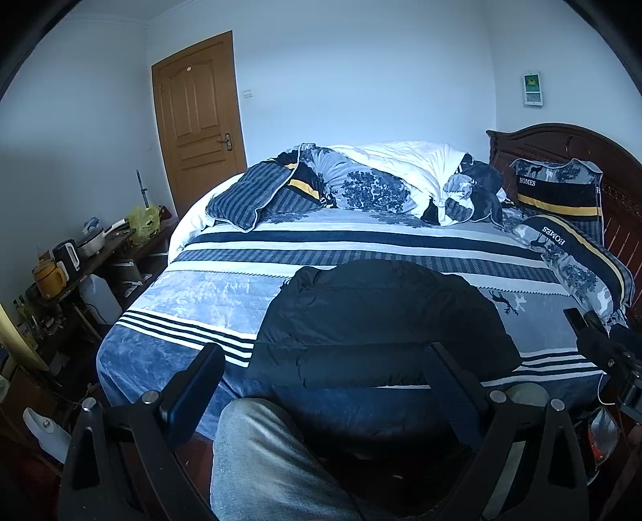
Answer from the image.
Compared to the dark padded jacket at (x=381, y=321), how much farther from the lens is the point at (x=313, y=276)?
169 millimeters.

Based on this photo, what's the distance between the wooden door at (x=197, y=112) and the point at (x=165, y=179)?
832 millimeters.

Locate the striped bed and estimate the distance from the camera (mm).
(x=241, y=256), 839 millimeters

